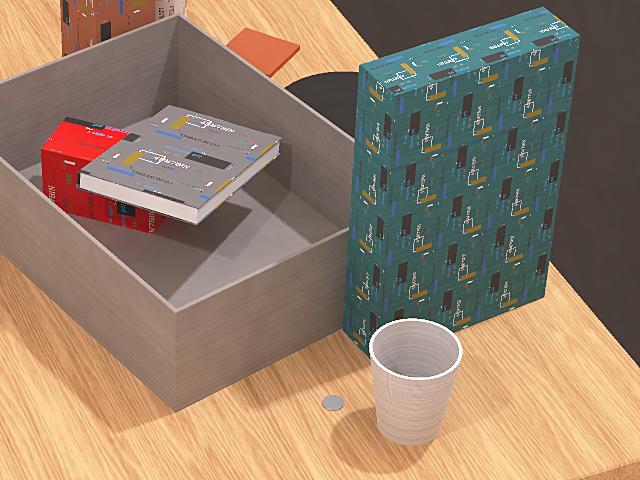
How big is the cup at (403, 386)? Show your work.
Real size ≈ 11.4 cm
Edge pixels: (388, 439), (424, 320)
Apparent size = sqrt((424 - 388)^2 + (439 - 320)^2) = 124 px
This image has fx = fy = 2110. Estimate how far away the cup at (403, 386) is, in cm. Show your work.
Depth = focal length * real size / apparent size = 2110 * 11.4 / 124 = 194.0 cm
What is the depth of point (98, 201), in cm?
213.8
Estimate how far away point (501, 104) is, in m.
1.895
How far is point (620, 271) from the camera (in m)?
2.668
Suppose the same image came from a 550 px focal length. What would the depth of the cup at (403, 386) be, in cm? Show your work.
Depth = focal length * real size / apparent size = 550 * 11.4 / 124 = 50.6 cm
